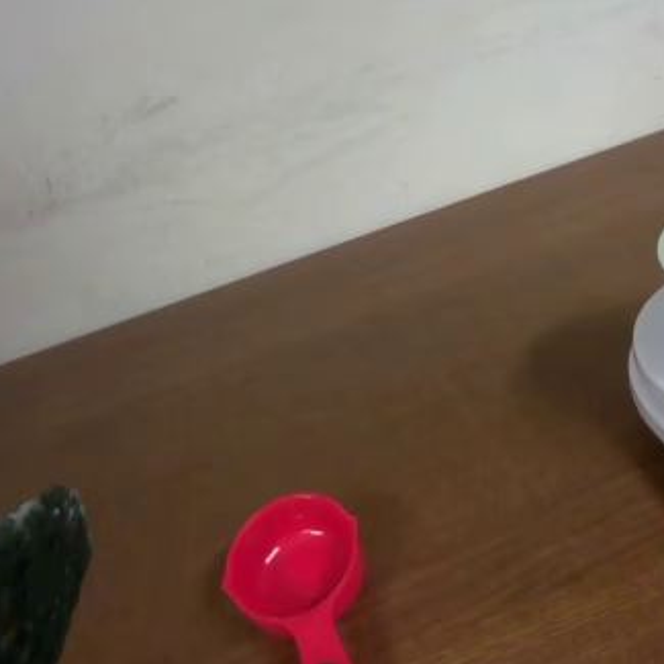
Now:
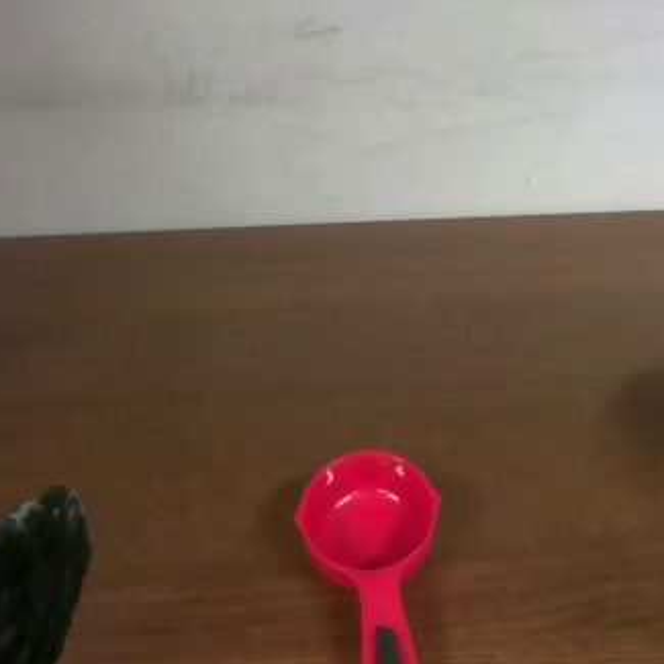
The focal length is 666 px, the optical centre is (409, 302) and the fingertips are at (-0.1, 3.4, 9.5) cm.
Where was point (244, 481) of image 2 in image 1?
[183, 563]
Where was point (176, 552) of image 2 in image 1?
[124, 656]
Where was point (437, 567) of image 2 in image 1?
[376, 587]
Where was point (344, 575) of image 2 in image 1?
[279, 626]
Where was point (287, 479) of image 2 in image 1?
[218, 548]
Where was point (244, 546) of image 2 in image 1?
[192, 627]
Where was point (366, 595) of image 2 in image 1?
[303, 639]
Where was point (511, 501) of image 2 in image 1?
[435, 500]
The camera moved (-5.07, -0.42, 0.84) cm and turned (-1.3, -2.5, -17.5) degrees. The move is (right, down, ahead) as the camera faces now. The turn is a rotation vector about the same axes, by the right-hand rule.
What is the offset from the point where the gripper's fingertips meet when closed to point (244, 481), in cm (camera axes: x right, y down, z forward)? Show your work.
Match in image 1: (183, 563)
Lens distortion: small
With the camera's turn undone = (183, 563) rotated by (1.3, 2.5, 17.5) degrees = (152, 468)
Shift in x = 152 - 244 = -92 px
Pixels from centre = 152 - 409 = -257 px
Depth = (focal length · move right - pixels from centre · move ahead) / shift = (666 · (-5.07) - (-257) · 0.84) / (-92) = (-3376.62 - (-215.88)) / (-92) = -3160.74 / (-92) = 34.4 cm
Right of the camera = (x - centre x) · depth / focal length = (244 - 409) · 34.4 / 666 = -8.5 cm
Down from the camera = (y - centre y) · depth / focal length = (481 - 302) · 34.4 / 666 = 9.2 cm
From the fingertips = (right, down, depth) - fingertips = (-8.5, 9.2, 34.4) - (-0.1, 3.4, 9.5) = (-8.4, 5.8, 24.9) cm
Between the fingers? no
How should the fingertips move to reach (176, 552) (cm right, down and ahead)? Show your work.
Match in image 1: (124, 656)
Lens distortion: small
With the camera's turn undone = (124, 656) rotated by (1.3, 2.5, 17.5) degrees = (73, 536)
Shift in x = 73 - 176 = -103 px
Pixels from centre = 73 - 409 = -336 px
Depth = (focal length · move right - pixels from centre · move ahead) / shift = (666 · (-5.07) - (-336) · 0.84) / (-103) = (-3376.62 - (-282.24)) / (-103) = -3094.38 / (-103) = 30.0 cm
Right of the camera = (x - centre x) · depth / focal length = (176 - 409) · 30.0 / 666 = -10.5 cm
Down from the camera = (y - centre y) · depth / focal length = (552 - 302) · 30.0 / 666 = 11.3 cm
From the fingertips = (right, down, depth) - fingertips = (-10.5, 11.3, 30.0) - (-0.1, 3.4, 9.5) = (-10.4, 7.9, 20.5) cm
Between the fingers? no
